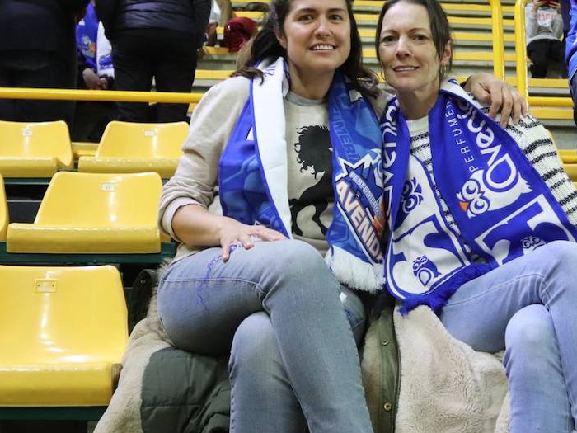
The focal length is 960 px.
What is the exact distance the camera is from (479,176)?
1.70m

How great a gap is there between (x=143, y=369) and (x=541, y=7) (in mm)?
4371

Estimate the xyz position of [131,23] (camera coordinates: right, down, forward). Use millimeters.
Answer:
(-568, -701, 3519)

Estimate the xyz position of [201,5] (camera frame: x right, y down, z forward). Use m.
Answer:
(-0.33, -0.81, 3.67)

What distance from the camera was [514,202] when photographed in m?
1.66

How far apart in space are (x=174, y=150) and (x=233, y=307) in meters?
1.87

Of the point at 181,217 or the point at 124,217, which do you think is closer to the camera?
the point at 181,217

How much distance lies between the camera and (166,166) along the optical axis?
3.01 metres

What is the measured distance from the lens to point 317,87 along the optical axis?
180 centimetres

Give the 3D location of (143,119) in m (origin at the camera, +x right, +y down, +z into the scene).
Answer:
(-0.56, -0.38, 3.75)

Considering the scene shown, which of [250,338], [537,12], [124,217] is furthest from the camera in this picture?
[537,12]

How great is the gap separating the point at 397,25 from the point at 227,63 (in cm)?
359

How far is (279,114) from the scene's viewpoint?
5.52 ft

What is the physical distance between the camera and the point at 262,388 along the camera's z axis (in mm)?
1402

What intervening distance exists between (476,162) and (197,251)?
0.53 m

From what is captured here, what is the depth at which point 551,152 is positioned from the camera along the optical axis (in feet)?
5.58

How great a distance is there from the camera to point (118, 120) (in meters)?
3.71

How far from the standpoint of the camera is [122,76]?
11.8 ft

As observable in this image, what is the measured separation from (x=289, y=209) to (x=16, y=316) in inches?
28.2

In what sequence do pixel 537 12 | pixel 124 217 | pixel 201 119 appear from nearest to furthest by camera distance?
pixel 201 119 < pixel 124 217 < pixel 537 12

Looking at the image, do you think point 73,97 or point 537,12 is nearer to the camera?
point 73,97

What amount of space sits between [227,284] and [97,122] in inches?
107
